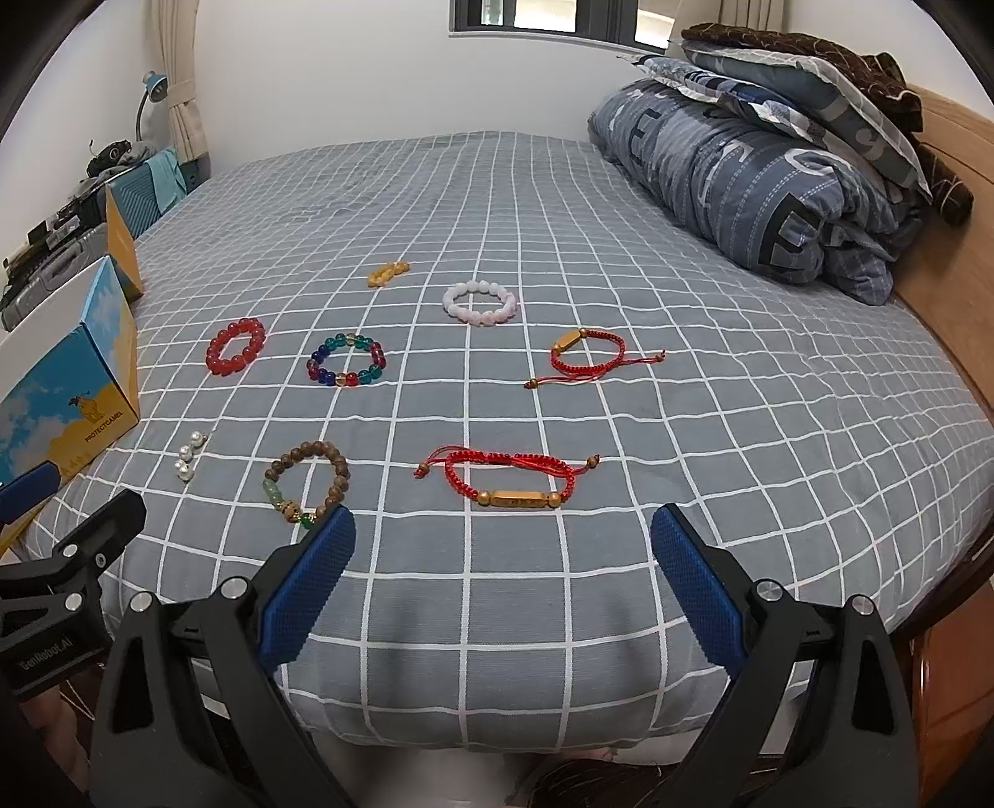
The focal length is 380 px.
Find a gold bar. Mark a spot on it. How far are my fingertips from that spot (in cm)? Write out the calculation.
Where the fingertips would meet: at (510, 510), depth ~ 12.9 cm
Gold bar: at (498, 498), depth ~ 20.2 cm
Forward = object depth - fingertip depth = 20.2 - 12.9 = 7.3 cm
Right of the fingertips ~ -0.6 cm
Down from the fingertips ~ 1.3 cm
Distance = sqrt(forward**2 + right**2 + down**2) = sqrt(7.3**2 + (-0.6)**2 + 1.3**2) = 7.4 cm
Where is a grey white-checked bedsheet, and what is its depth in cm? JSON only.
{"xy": [809, 424], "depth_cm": 24.7}
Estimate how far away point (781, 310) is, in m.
0.373
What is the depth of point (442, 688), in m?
0.136
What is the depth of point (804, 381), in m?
0.285
